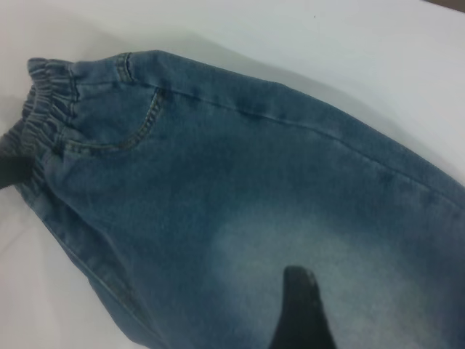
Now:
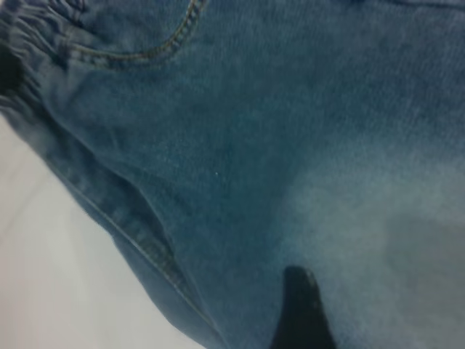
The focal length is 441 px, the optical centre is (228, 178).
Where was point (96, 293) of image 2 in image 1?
[69, 334]
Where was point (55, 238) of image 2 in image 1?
[33, 290]
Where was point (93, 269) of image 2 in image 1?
[66, 314]
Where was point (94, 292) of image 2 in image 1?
[66, 333]
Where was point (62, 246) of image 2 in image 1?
[39, 297]
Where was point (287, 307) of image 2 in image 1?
on the gripper
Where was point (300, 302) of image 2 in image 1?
on the gripper
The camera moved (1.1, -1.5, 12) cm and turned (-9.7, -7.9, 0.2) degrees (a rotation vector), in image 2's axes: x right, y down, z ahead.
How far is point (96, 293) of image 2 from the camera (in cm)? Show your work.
In image 1: (69, 334)
Lens distortion: small
Corrected for the turn = (69, 334) rotated by (9.7, 7.9, -0.2) degrees = (140, 250)
Parallax in x = 140 − 96 = 44 px
Pixels from centre = 140 − 228 = -88 px
Depth = (focal length × move right − pixels from centre × move ahead) / parallax = (441 × 1.1 − (-88) × 12) / 44 = (485.1 − (-1056)) / 44 = 1541.1 / 44 = 35.0 cm
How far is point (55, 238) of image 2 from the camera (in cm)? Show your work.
In image 1: (33, 290)
Lens distortion: small
Corrected for the turn = (33, 290) rotated by (9.7, 7.9, -0.2) degrees = (106, 210)
Parallax in x = 106 − 55 = 51 px
Pixels from centre = 106 − 228 = -122 px
Depth = (focal length × move right − pixels from centre × move ahead) / parallax = (441 × 1.1 − (-122) × 12) / 51 = (485.1 − (-1464)) / 51 = 1949.1 / 51 = 38.2 cm
